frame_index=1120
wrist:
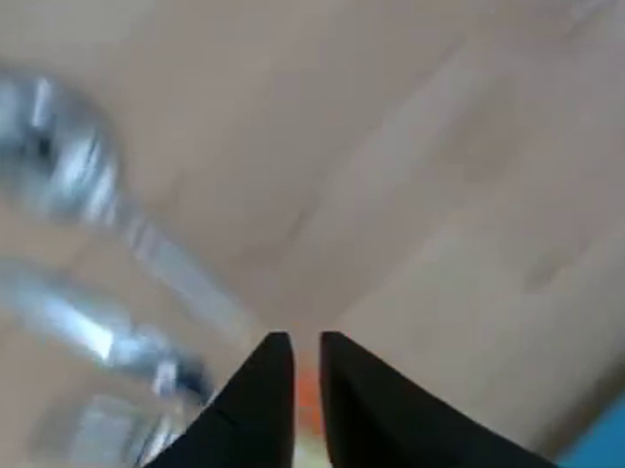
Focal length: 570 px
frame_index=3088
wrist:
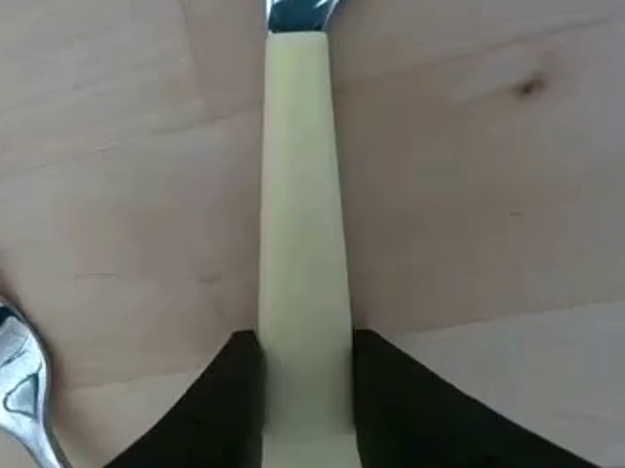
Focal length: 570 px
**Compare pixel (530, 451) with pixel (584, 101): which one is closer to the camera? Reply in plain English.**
Pixel (530, 451) is in front.

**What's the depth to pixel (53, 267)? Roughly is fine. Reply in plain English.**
Around 106 millimeters.

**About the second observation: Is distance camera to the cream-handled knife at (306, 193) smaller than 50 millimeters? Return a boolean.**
false

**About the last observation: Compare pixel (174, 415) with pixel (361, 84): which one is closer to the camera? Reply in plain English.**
Pixel (174, 415) is closer to the camera.

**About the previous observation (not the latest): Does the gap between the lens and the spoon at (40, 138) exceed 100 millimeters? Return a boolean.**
true

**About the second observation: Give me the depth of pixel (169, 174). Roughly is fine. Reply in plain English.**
About 100 millimeters from the camera.

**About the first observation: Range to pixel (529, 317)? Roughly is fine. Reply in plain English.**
Around 237 millimeters.

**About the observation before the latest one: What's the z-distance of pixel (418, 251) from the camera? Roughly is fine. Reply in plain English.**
Close to 232 millimeters.

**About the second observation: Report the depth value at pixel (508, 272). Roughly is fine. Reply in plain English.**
Roughly 104 millimeters.

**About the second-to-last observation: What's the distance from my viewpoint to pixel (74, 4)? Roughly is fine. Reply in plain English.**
Approximately 217 millimeters.

